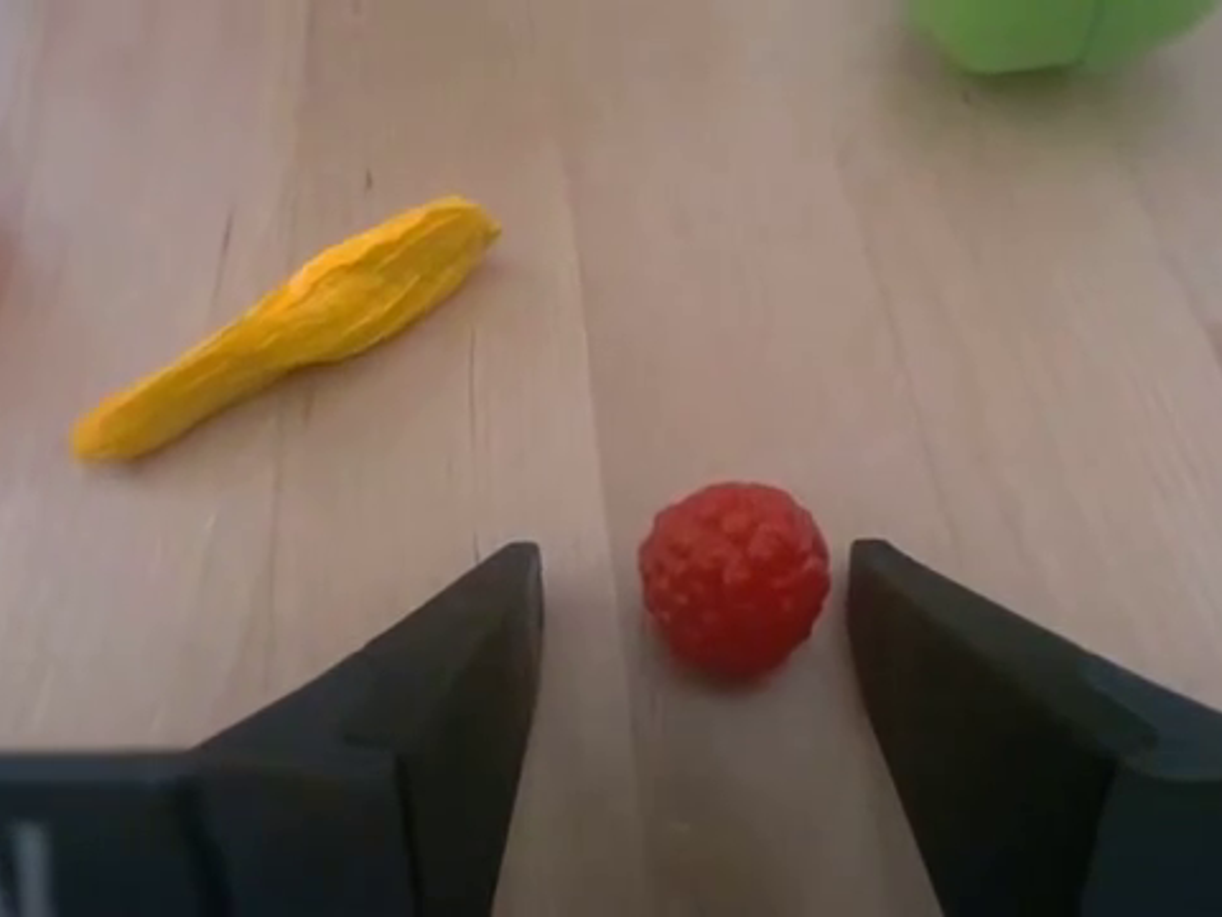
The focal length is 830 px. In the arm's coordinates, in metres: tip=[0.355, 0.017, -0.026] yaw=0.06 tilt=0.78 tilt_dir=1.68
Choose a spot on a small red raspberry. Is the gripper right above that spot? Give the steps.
Small red raspberry: at (734, 574)
Going straight down, the gripper lands at: (706, 591)
Error right in the image ≈ 0.003 m
Error up in the image ≈ -0.001 m
Image right, in the arm's axes = (cos(yaw), sin(yaw)) = (cos(0.06), sin(0.06)) = (0.998, 0.060)
Image up, in the arm's axes = (-sin(yaw), cos(yaw)) = (-0.060, 0.998)
Move = error right × image right + error up × image up = 0.003 × (0.998, 0.060) + (-0.001) × (-0.060, 0.998) = (0.003, -0.001) m
Goal = tip + move = (0.355, 0.017) + (0.003, -0.001) = (0.358, 0.016) m
Length of the move = √(0.003² + (-0.001)²) = 0.003 m
Lined up (within 0.02 m)? 0.003 < 0.02, so yes
